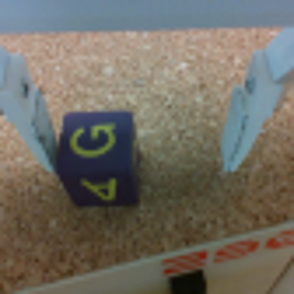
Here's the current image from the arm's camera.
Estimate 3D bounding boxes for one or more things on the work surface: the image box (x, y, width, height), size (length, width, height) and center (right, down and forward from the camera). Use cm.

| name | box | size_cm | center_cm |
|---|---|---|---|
| purple letter cube | [56, 112, 84, 94] | [3.5, 3.4, 3.6] | [-2.1, 0.8, 18.4] |

